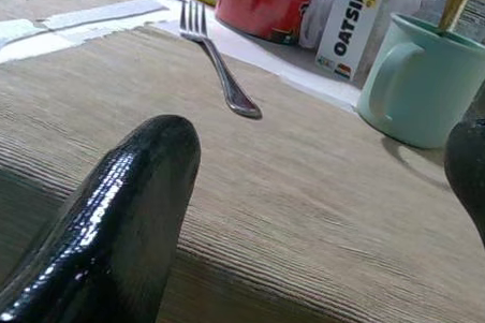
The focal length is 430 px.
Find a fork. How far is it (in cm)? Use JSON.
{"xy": [193, 29], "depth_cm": 39.3}
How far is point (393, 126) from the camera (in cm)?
31.1
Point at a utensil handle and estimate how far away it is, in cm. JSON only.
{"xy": [396, 64], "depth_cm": 30.0}
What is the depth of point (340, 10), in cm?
43.0
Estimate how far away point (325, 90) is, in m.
0.37
